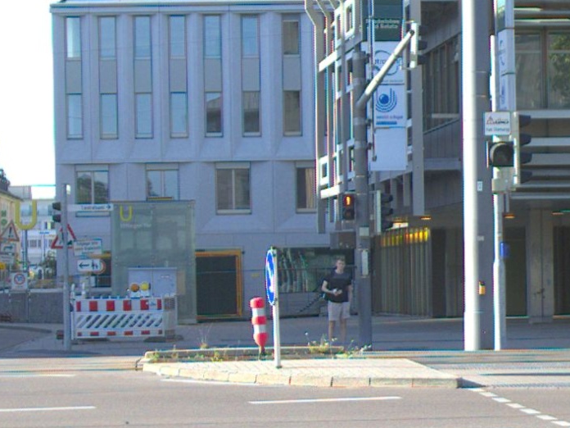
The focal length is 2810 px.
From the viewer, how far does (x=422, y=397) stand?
27.3 meters

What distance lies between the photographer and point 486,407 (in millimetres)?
25694

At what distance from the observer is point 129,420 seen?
24.9 meters

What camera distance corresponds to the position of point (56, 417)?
2510 centimetres
